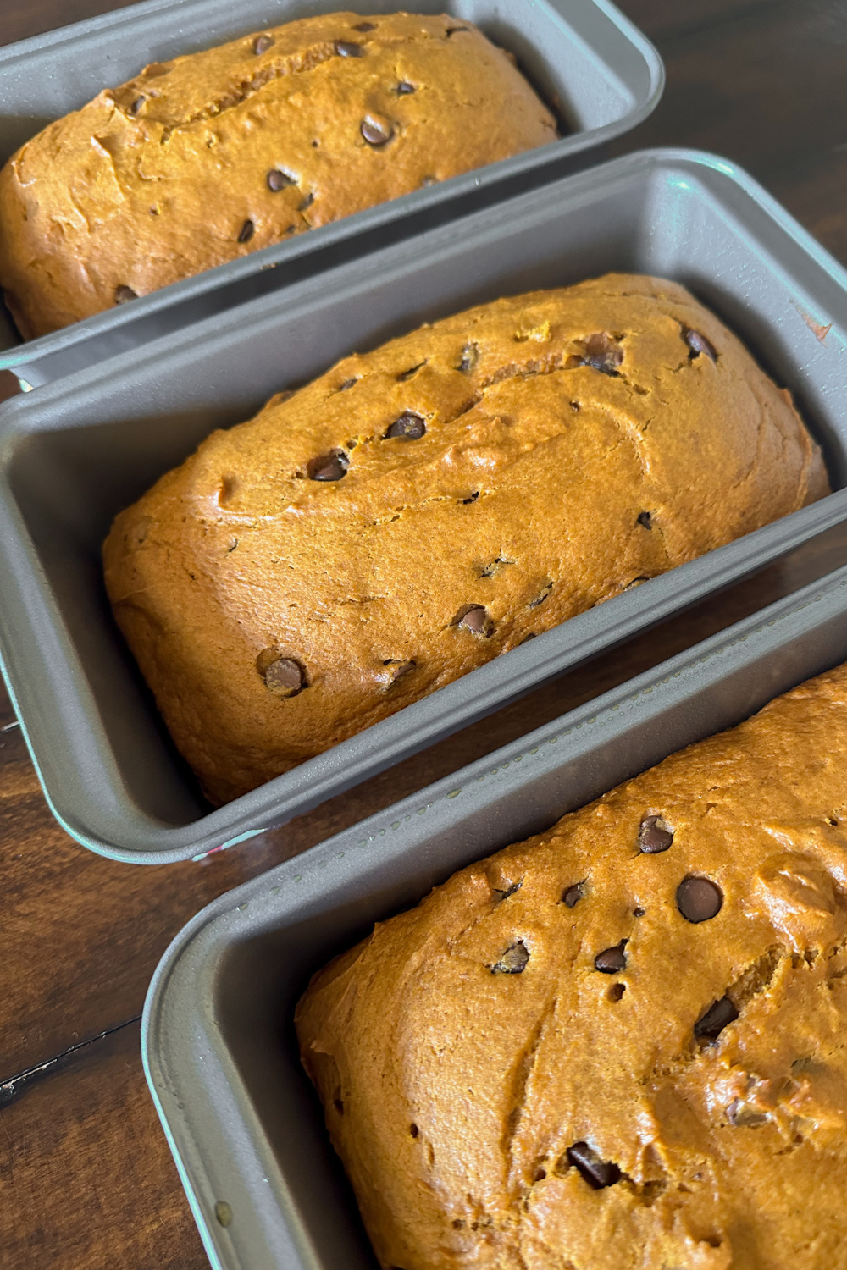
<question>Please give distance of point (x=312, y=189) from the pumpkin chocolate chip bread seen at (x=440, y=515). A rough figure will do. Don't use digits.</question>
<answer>one hundred three millimetres</answer>
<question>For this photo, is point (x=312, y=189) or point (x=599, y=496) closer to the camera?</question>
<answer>point (x=599, y=496)</answer>
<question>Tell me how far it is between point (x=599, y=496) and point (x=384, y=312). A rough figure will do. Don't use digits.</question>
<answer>seventy-one millimetres</answer>
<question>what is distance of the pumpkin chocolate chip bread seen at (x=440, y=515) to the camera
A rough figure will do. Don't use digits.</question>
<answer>two hundred forty-seven millimetres</answer>
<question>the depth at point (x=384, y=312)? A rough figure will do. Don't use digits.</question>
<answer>two hundred seventy-four millimetres</answer>
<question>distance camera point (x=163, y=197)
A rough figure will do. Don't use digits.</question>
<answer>two hundred eighty-seven millimetres</answer>
